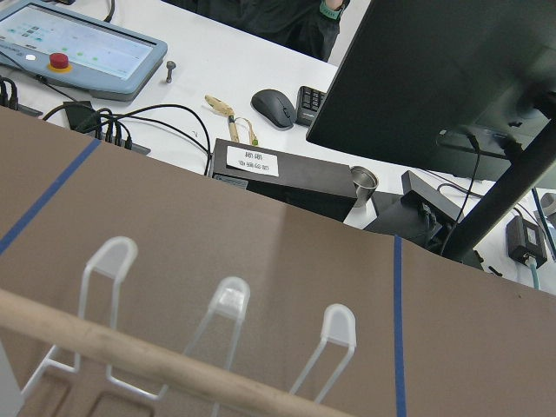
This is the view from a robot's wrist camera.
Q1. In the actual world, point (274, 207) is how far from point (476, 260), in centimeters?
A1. roughly 41.1 centimeters

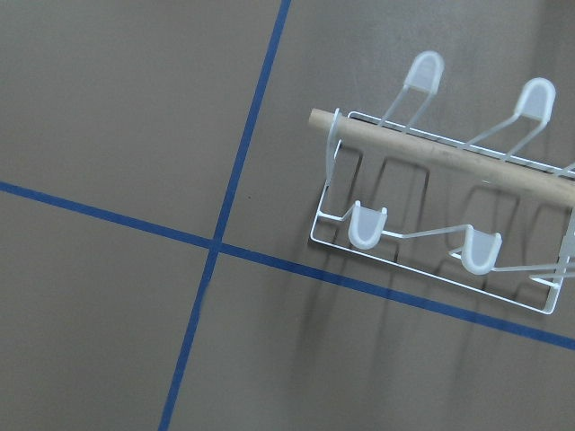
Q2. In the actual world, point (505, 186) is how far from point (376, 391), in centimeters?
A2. roughly 24.5 centimeters

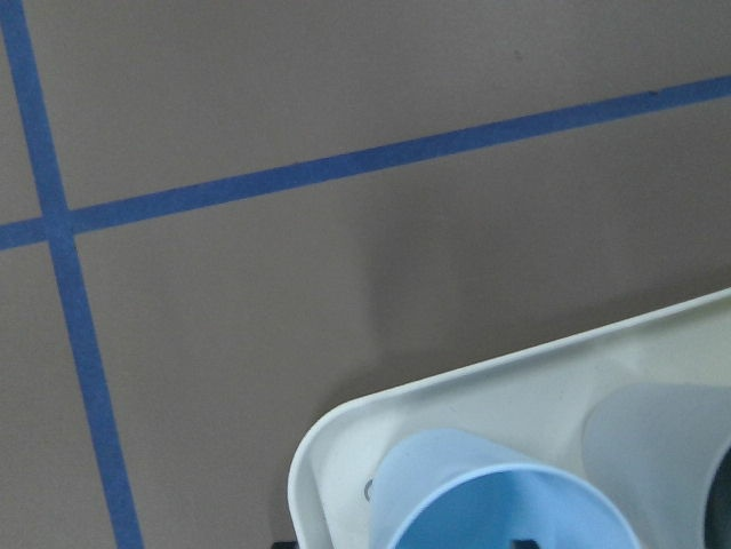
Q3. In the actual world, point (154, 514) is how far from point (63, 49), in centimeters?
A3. roughly 19.1 centimeters

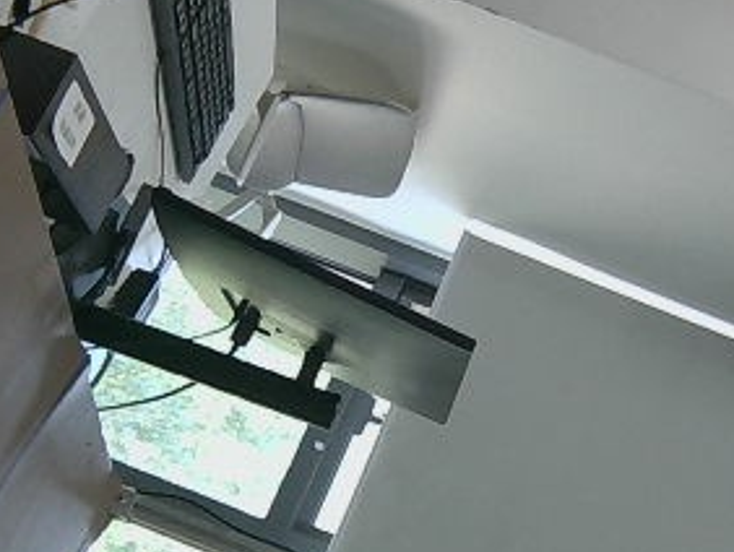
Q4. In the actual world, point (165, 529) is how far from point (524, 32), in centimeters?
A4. roughly 132.5 centimeters

